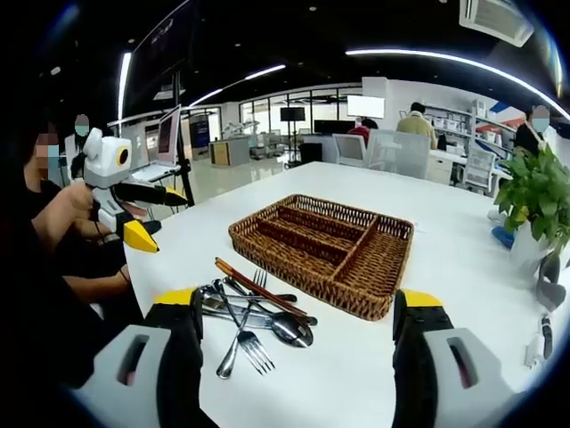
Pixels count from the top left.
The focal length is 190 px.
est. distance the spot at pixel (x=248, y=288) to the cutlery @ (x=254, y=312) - 5.3 cm.
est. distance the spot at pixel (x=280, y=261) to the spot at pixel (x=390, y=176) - 85.1 cm.
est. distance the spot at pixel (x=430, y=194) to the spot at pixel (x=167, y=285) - 95.9 cm.
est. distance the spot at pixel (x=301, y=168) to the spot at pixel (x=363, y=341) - 96.7 cm.
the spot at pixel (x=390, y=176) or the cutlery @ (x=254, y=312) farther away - The spot at pixel (x=390, y=176).
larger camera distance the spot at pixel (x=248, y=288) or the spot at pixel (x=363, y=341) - The spot at pixel (x=248, y=288).
